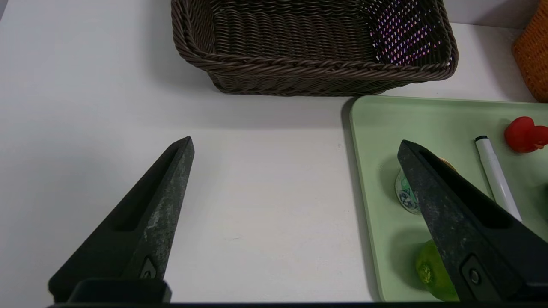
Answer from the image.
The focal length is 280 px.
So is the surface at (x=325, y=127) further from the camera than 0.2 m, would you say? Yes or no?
yes

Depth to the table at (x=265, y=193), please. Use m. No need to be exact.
0.31 m

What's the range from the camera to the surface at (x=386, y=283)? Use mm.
291 mm

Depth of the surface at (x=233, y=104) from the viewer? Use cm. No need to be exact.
34 cm

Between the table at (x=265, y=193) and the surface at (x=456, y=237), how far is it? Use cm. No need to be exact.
23 cm

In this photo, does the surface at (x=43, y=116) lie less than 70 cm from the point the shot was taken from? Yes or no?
yes

